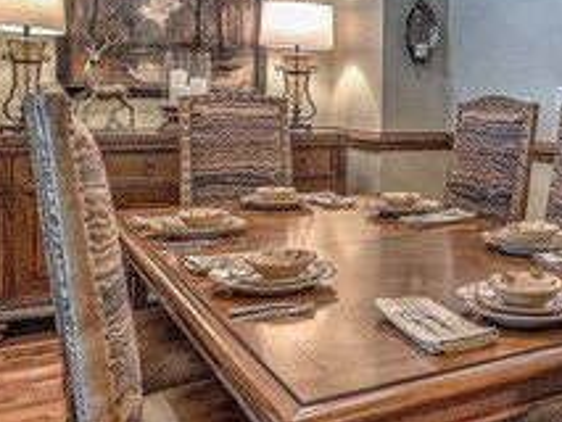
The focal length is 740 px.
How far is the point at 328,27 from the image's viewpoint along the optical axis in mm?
3897

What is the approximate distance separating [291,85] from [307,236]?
247cm

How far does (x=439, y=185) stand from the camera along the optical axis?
419cm

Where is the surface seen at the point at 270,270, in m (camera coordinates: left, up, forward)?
(0.01, -0.11, 1.47)

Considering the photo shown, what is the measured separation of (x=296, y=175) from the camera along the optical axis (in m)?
3.98

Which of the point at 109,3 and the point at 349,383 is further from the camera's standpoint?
the point at 109,3

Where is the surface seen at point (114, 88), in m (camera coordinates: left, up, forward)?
(0.79, 0.62, 3.94)

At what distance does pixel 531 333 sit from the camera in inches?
45.3

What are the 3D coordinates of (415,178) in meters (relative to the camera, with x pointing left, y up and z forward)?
(-0.78, 0.19, 4.14)

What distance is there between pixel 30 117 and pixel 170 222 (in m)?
0.81

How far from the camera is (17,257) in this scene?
3.61 m

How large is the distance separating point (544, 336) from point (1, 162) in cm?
293

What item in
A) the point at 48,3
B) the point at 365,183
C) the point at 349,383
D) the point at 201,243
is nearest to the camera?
the point at 349,383

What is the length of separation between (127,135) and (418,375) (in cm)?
287

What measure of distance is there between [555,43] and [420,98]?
3.22ft

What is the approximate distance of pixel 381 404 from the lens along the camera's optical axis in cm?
97

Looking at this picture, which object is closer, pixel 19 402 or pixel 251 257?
pixel 251 257

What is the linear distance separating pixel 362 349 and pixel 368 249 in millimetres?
727

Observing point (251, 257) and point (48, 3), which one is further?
point (48, 3)

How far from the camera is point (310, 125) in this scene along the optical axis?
4433 mm

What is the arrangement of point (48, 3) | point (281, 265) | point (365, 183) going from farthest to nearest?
1. point (365, 183)
2. point (48, 3)
3. point (281, 265)

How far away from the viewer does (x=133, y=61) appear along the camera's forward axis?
4166 millimetres

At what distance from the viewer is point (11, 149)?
354 cm
